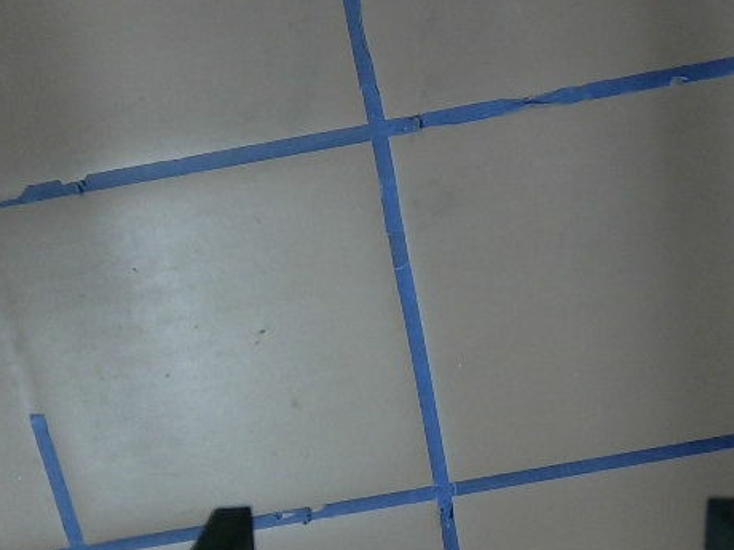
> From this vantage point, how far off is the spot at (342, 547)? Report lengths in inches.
20.0 inches
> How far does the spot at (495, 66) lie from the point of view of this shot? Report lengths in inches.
16.6 inches
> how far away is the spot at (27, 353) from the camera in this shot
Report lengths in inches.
19.0 inches
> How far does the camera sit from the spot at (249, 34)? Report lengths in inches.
16.7 inches
